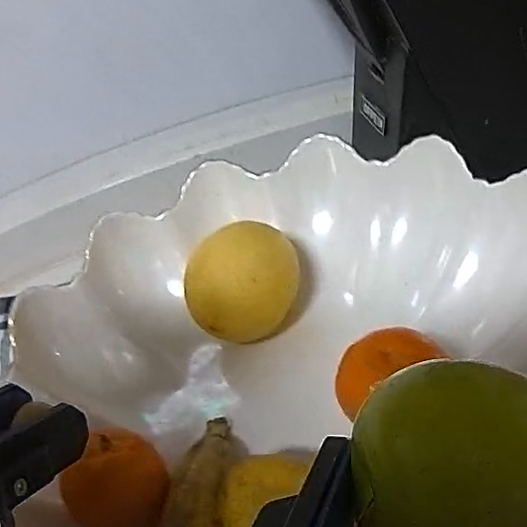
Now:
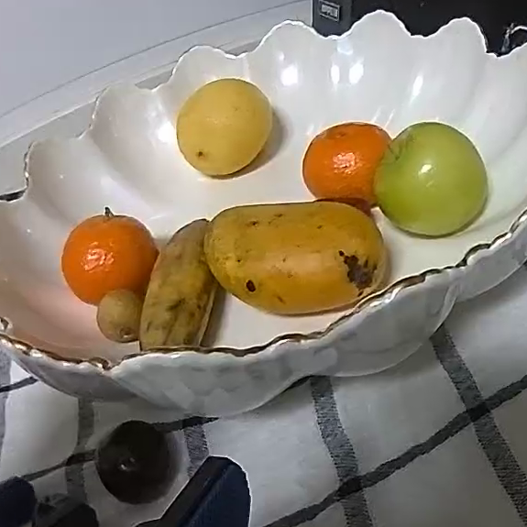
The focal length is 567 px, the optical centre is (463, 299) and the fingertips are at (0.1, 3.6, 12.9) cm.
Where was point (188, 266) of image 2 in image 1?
out of view
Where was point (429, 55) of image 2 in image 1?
[491, 213]
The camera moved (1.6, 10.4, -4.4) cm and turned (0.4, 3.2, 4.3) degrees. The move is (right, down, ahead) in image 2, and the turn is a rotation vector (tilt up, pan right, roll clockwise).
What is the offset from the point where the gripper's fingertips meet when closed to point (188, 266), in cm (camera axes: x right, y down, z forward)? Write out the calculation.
In image 1: out of view, so can't triangulate
Depth by eye ~ 21.2 cm
Right of the camera ~ -11.3 cm
Down from the camera ~ -1.4 cm
Offset = (right, down, depth) - fingertips = (-11.3, -1.4, 21.2) - (0.1, 3.6, 12.9) = (-11.4, -5.0, 8.3) cm
Is that point where the fingertips would close? no
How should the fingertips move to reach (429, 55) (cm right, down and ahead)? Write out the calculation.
In image 1: (491, 213)
Lens distortion: too large to triangulate
Depth by eye ~ 30.9 cm
Right of the camera ~ -2.0 cm
Down from the camera ~ -14.3 cm
Offset = (right, down, depth) - fingertips = (-2.0, -14.3, 30.9) - (0.1, 3.6, 12.9) = (-2.1, -17.9, 18.0) cm
Is that point where the fingertips would close? no
